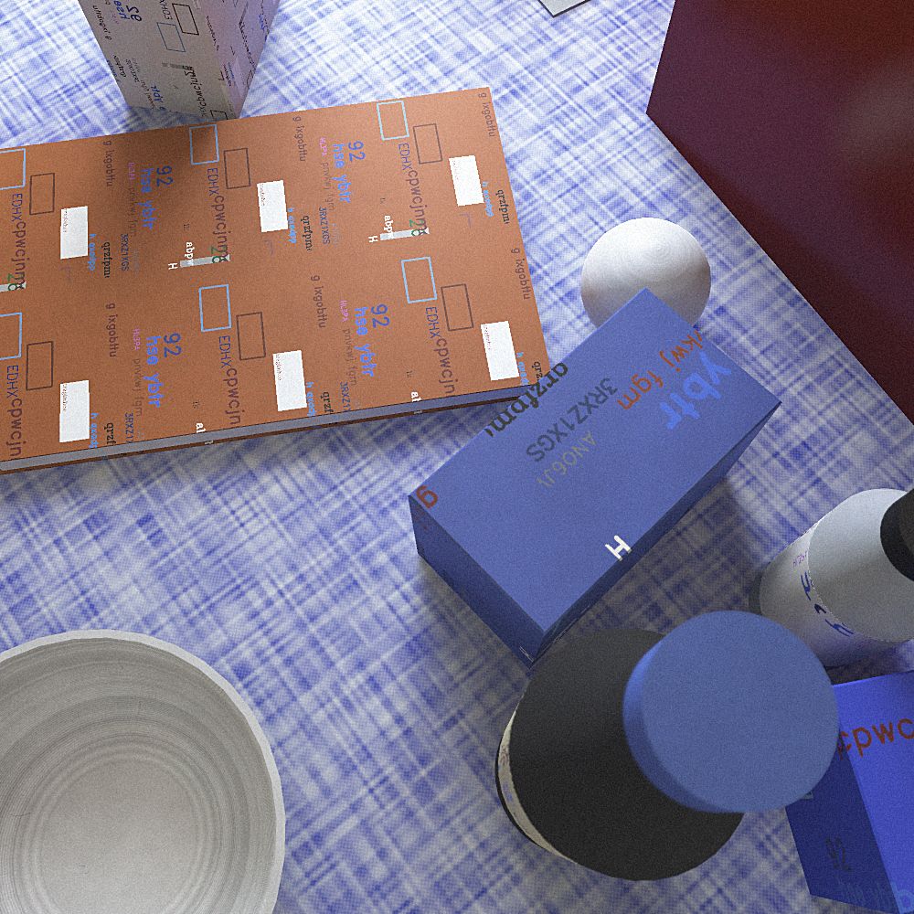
What depth does the camera see the bottle located at [664, 742] at, in centimetres? Use a full sentence. Answer: Relative to the camera, the bottle located at [664, 742] sits at a depth of 13.7cm.
Relative to the camera, is the ball located at [647, 265] farther off than the box located at [586, 472]? Write 1 for yes and 0 for no. Answer: 1
Is the surface at [41, 103] more distant from the camera than 24cm? Write 1 for yes and 0 for no. Answer: 1
Estimate the depth separation of the surface at [607, 595] relative to the surface at [523, 597]. [centimetres] Use a full sentence. Answer: Subtracting the depth of the surface at [523, 597] from that of the surface at [607, 595] gives 7.7cm.
The surface at [219, 466] closer than the surface at [438, 546]? Write 1 for yes and 0 for no. Answer: 0
what depth is the surface at [7, 393] at
[centimetres] Use a full sentence. Answer: Relative to the camera, the surface at [7, 393] sits at a depth of 39.9cm.
Report the depth value at the surface at [529, 640]. [centimetres] Use a full sentence. Answer: The estimated depth of the surface at [529, 640] from the camera is 32.4cm.
